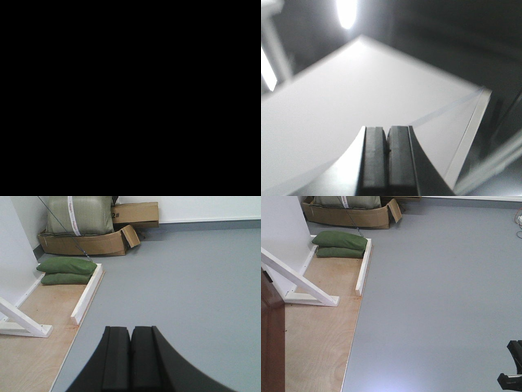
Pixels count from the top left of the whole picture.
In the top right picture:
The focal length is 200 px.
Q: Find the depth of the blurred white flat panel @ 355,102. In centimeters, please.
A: 63.7
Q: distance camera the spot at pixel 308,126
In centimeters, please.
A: 55.1
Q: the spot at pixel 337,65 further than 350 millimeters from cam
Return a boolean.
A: True
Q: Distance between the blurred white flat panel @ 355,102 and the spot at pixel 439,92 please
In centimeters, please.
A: 29.0
